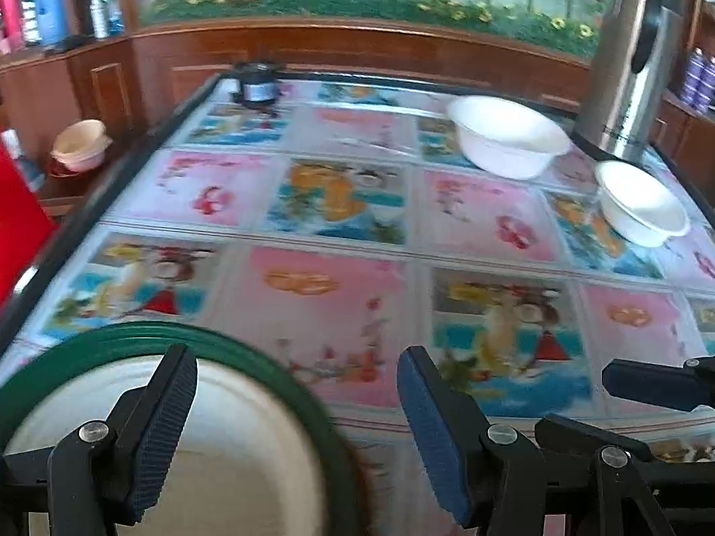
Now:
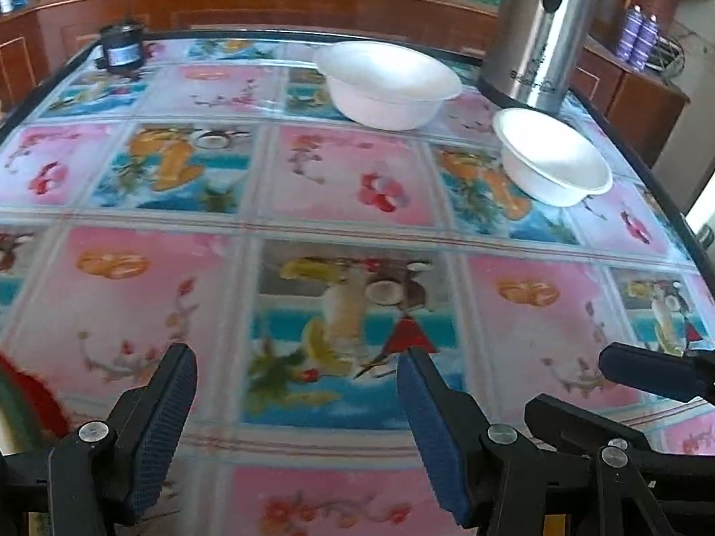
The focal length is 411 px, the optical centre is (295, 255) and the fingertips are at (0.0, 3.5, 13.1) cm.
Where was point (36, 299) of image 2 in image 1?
[226, 309]
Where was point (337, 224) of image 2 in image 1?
[486, 257]
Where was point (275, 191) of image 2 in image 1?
[432, 227]
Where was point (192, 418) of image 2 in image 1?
[394, 411]
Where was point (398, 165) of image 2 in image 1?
[523, 209]
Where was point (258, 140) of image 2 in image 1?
[407, 181]
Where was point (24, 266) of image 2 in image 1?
[206, 279]
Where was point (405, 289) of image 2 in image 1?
[543, 311]
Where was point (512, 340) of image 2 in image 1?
[621, 353]
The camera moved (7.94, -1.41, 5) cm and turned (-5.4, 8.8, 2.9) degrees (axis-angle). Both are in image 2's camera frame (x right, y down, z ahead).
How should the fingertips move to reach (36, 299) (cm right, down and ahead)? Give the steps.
In image 1: (226, 309)
Lens distortion: too large to triangulate
Estimated depth ≈ 23.1 cm
Right of the camera ≈ -17.0 cm
Down from the camera ≈ 2.9 cm
Offset = (right, down, depth) − fingertips = (-17.0, 2.9, 23.1) − (0.0, 3.5, 13.1) = (-17.0, -0.6, 10.0) cm
If I closed now, would that point be between the fingertips? no
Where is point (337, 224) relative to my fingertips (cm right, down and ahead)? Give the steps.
In image 1: (486, 257)
Lens distortion: too large to triangulate
Estimated depth ≈ 29.0 cm
Right of the camera = (x − centre x) × depth ÷ focal length = (337 − 295) × 29.0 ÷ 411 = 3.0 cm
Down from the camera = (y − centre y) × depth ÷ focal length = (224 − 255) × 29.0 ÷ 411 = -2.2 cm
Offset = (right, down, depth) − fingertips = (3.0, -2.2, 29.0) − (0.0, 3.5, 13.1) = (3.0, -5.7, 15.9) cm
If I closed now, would that point be between the fingertips? no
